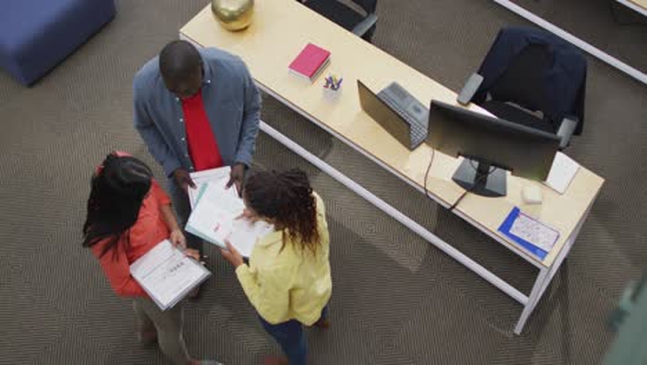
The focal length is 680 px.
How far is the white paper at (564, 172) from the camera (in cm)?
317.3
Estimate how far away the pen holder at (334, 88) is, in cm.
341.6
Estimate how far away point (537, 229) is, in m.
3.039
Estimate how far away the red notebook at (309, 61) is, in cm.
350.4
